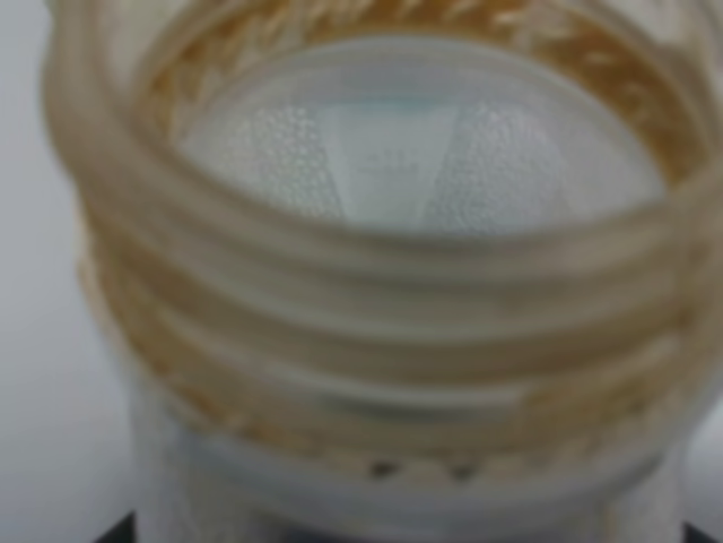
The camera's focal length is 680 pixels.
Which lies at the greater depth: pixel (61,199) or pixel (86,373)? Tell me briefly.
Pixel (61,199), by depth.
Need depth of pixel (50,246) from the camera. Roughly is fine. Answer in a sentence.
It's 20 centimeters away.
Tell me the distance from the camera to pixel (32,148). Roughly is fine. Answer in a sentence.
I'd say 23 centimeters.
